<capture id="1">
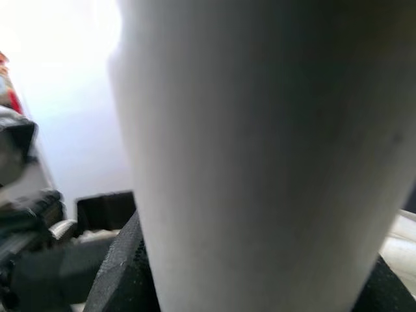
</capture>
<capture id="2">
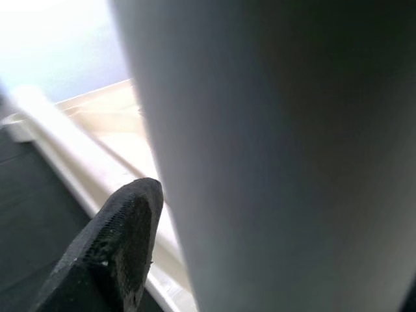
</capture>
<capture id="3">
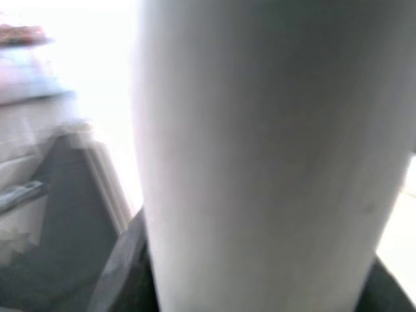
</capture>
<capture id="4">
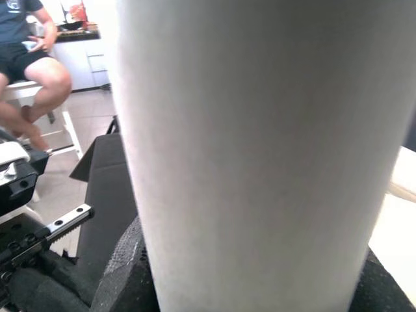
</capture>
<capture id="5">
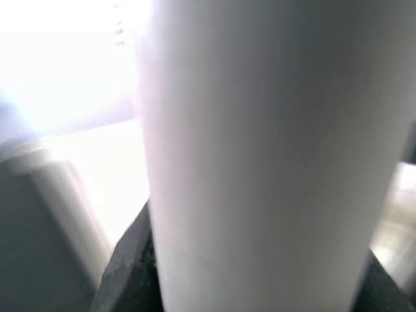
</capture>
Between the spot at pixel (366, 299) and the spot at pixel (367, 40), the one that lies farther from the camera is the spot at pixel (366, 299).
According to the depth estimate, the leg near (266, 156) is 4.8 cm from the camera.
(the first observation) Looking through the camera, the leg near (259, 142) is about 4.6 cm away.
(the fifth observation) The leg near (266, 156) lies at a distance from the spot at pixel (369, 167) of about 2.1 cm.
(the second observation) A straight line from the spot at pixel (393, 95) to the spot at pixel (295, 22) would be 3.0 cm long.
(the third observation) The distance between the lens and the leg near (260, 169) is 4.7 cm.
